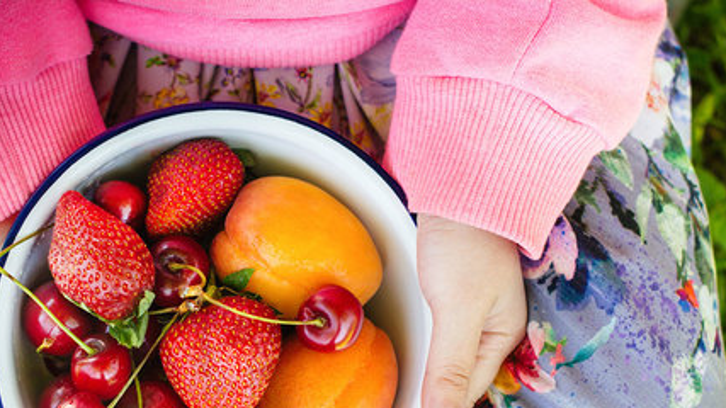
The red strawberry at pixel (221, 361) is how far from point (196, 359)? 0.9 centimetres
Which is nearer in depth, point (344, 96) or the red strawberry at pixel (221, 361)? the red strawberry at pixel (221, 361)
distance from camera to the pink knit cuff at pixel (487, 155)? 37.0 centimetres
What's the as-the-crow-flies distance from the pink knit cuff at pixel (487, 155) to the apricot at pixel (294, 243)? 7.6 centimetres
